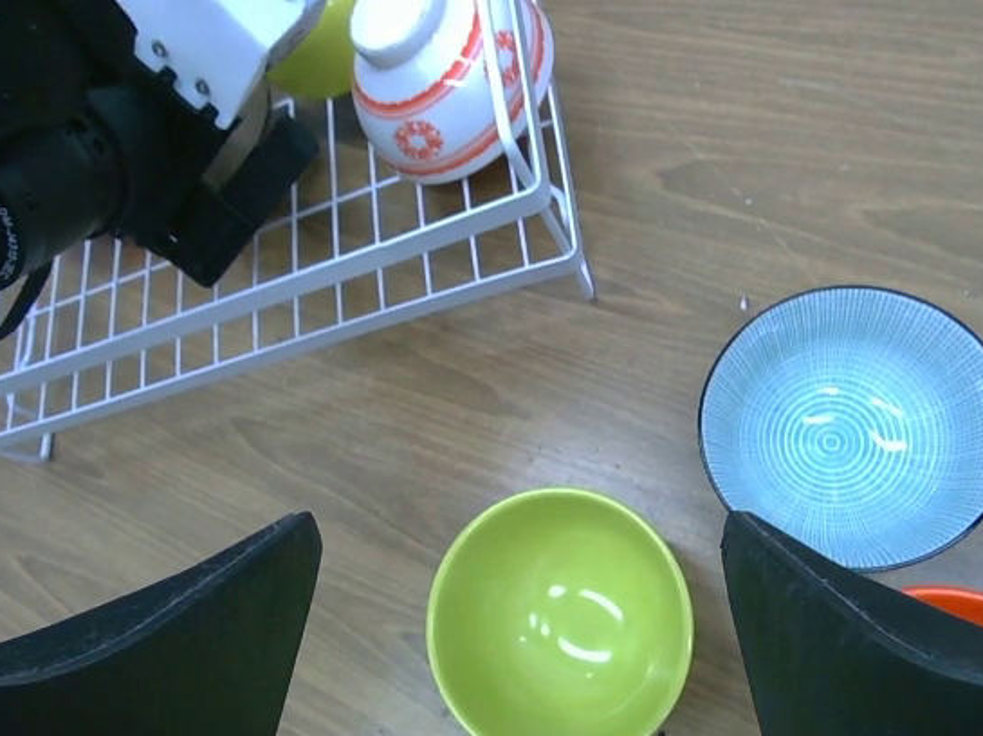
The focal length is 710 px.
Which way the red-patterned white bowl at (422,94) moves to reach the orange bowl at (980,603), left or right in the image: right.
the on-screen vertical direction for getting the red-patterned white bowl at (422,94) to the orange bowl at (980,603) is down
